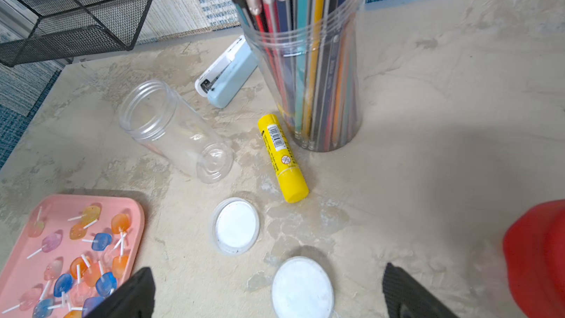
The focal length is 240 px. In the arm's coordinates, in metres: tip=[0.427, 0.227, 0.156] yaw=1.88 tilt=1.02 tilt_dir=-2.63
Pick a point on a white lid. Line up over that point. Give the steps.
White lid: at (301, 295)
Where the gripper would land: (318, 290)
Error right in the image: about -0.015 m
Error up in the image: about -0.002 m
Image right, in the arm's axes = (cos(yaw), sin(yaw)) = (cos(1.88), sin(1.88)) = (-0.304, 0.953)
Image up, in the arm's axes = (-sin(yaw), cos(yaw)) = (-0.953, -0.304)
Move = error right * image right + error up * image up = -0.015 * (-0.304, 0.953) + (-0.002) * (-0.953, -0.304) = (0.006, -0.014) m
New position = tip + move = (0.427, 0.227) + (0.006, -0.014) = (0.433, 0.213) m
Length of the move = sqrt(0.006^2 + (-0.014)^2) = 0.015 m
Lined up before moving (within 0.02 m)? 0.015 < 0.02, so yes
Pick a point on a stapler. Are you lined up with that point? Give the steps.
Stapler: at (226, 75)
Where the gripper would land: (318, 290)
Error right in the image: about -0.099 m
Error up in the image: about 0.238 m
Image right, in the arm's axes = (cos(yaw), sin(yaw)) = (cos(1.88), sin(1.88)) = (-0.304, 0.953)
Image up, in the arm's axes = (-sin(yaw), cos(yaw)) = (-0.953, -0.304)
Move = error right * image right + error up * image up = -0.099 * (-0.304, 0.953) + 0.238 * (-0.953, -0.304) = (-0.197, -0.167) m
New position = tip + move = (0.427, 0.227) + (-0.197, -0.167) = (0.230, 0.060) m
Length of the move = sqrt((-0.197)^2 + (-0.167)^2) = 0.258 m
Lined up (within 0.02 m)? 0.258 >= 0.02, so no
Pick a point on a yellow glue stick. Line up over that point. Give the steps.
Yellow glue stick: at (281, 156)
Where the gripper would land: (318, 290)
Error right in the image: about -0.026 m
Error up in the image: about 0.115 m
Image right, in the arm's axes = (cos(yaw), sin(yaw)) = (cos(1.88), sin(1.88)) = (-0.304, 0.953)
Image up, in the arm's axes = (-sin(yaw), cos(yaw)) = (-0.953, -0.304)
Move = error right * image right + error up * image up = -0.026 * (-0.304, 0.953) + 0.115 * (-0.953, -0.304) = (-0.102, -0.060) m
New position = tip + move = (0.427, 0.227) + (-0.102, -0.060) = (0.325, 0.167) m
Length of the move = sqrt((-0.102)^2 + (-0.060)^2) = 0.118 m
Lined up before moving (within 0.02 m)? 0.118 >= 0.02, so no
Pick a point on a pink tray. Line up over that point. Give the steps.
Pink tray: at (0, 305)
Where the gripper would land: (318, 290)
Error right in the image: about -0.418 m
Error up in the image: about -0.019 m
Image right, in the arm's axes = (cos(yaw), sin(yaw)) = (cos(1.88), sin(1.88)) = (-0.304, 0.953)
Image up, in the arm's axes = (-sin(yaw), cos(yaw)) = (-0.953, -0.304)
Move = error right * image right + error up * image up = -0.418 * (-0.304, 0.953) + (-0.019) * (-0.953, -0.304) = (0.145, -0.393) m
New position = tip + move = (0.427, 0.227) + (0.145, -0.393) = (0.572, -0.166) m
Length of the move = sqrt(0.145^2 + (-0.393)^2) = 0.419 m
Lined up before moving (within 0.02 m)? 0.419 >= 0.02, so no
